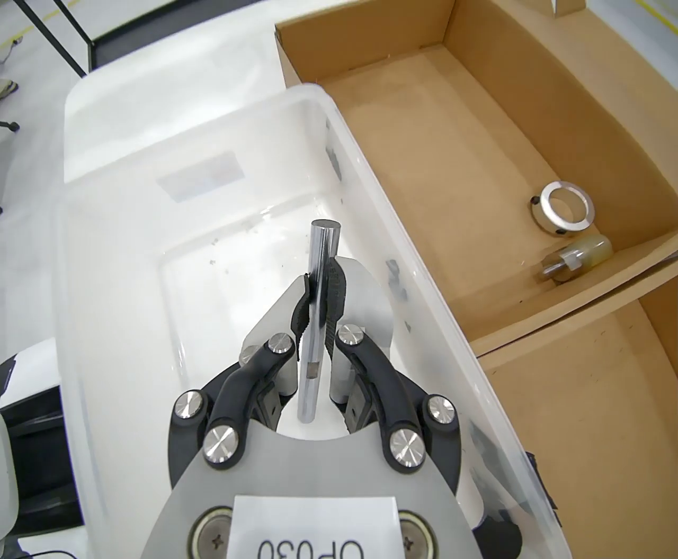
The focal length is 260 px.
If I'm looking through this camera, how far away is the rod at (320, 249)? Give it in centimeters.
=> 11.5 cm
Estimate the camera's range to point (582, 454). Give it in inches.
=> 6.7 in
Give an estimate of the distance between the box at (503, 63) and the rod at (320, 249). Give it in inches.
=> 12.0 in
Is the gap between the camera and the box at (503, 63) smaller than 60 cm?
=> yes
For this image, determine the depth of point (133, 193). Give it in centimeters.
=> 19.0 cm
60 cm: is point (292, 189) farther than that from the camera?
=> no
